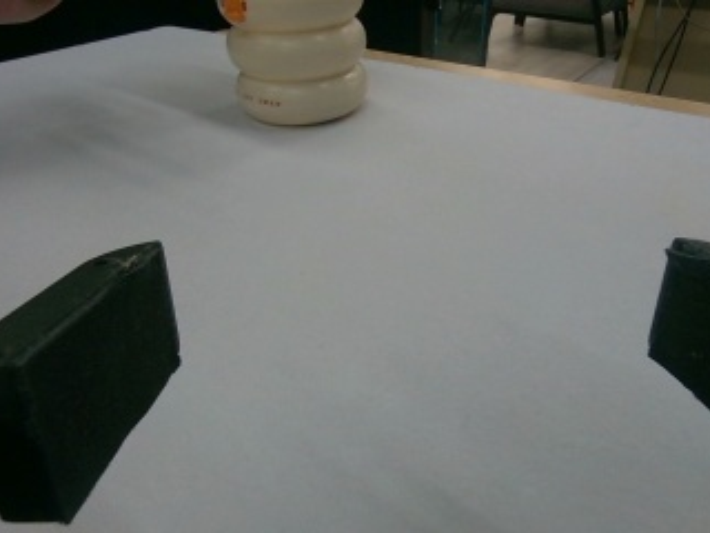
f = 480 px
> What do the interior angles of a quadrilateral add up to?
360 degrees
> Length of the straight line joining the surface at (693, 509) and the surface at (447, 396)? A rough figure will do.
I get 76 mm.
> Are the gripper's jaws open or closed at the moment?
They are open.
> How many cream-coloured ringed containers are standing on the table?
There is one.
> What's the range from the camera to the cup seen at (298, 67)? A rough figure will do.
334 mm from the camera.
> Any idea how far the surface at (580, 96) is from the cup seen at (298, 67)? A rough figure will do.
The distance is about 235 mm.
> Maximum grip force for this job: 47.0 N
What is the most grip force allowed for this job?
47.0 N
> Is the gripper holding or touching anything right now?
No, it isn't holding or touching anything.
